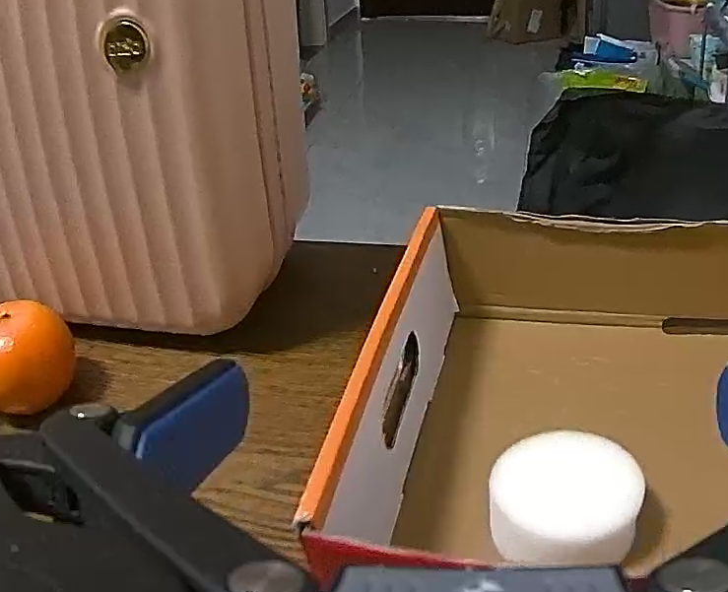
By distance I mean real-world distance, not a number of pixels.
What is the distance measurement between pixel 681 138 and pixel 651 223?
0.758m

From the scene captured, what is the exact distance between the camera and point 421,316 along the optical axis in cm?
35.5

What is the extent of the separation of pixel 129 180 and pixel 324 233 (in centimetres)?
181.4

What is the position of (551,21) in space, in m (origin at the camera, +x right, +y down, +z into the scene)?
(1.003, -1.492, 3.723)

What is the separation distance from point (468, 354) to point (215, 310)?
0.453ft

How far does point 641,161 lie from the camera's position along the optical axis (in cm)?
105.4

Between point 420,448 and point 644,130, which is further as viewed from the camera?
point 644,130

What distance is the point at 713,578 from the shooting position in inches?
2.35

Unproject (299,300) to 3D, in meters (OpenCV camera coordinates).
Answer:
(-0.040, 0.003, 0.458)

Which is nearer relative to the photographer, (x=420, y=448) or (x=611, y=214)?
(x=420, y=448)

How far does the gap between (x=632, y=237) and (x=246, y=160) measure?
208 millimetres

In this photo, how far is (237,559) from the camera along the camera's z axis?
0.232ft

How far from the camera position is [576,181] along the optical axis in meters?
1.087

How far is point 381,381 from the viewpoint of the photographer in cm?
29.6

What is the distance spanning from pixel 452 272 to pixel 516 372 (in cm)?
7.0

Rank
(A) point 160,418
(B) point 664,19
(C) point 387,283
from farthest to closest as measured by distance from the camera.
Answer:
(B) point 664,19
(C) point 387,283
(A) point 160,418

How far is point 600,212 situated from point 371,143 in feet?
5.673

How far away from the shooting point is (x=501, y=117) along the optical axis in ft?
9.334

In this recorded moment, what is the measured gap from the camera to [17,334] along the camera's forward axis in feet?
1.167

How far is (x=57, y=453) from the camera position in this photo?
0.090m

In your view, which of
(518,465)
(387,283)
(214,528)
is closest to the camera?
(214,528)

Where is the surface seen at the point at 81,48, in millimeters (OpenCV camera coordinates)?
(-141, -113, 325)

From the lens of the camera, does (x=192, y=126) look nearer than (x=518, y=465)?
No
